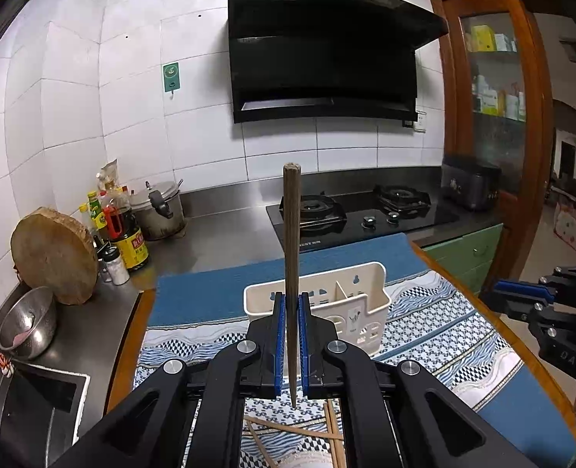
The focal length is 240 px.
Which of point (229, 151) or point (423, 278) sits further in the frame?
point (229, 151)

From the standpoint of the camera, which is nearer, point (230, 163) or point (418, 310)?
point (418, 310)

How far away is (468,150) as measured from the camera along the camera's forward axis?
1.022 meters

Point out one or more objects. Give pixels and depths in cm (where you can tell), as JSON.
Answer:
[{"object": "pot", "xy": [158, 210], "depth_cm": 70.0}, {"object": "sink", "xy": [39, 399]}, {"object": "round chopping block", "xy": [54, 256]}, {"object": "gas stove", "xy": [352, 217], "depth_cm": 87.6}, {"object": "dark wooden chopstick", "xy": [292, 229], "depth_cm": 9.8}, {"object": "white plastic utensil holder", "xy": [352, 298], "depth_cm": 26.4}]

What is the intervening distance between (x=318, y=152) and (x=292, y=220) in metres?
1.026

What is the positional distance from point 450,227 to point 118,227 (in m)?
1.148

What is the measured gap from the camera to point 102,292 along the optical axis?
54.5cm

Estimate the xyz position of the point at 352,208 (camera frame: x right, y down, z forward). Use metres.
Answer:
(0.265, -0.104, 0.952)

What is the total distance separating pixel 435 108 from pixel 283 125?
0.910 m

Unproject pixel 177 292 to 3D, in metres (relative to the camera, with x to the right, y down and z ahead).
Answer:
(-0.262, 0.137, 0.506)

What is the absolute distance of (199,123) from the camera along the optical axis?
34.53 inches

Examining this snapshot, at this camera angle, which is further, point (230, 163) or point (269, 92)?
point (230, 163)

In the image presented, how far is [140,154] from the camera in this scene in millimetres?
864

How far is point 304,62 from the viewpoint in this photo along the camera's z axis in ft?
2.561

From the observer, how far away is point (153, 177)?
92.1cm

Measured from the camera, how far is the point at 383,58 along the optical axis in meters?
0.808

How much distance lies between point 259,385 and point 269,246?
0.670m

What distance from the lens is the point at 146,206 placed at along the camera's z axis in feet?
2.413
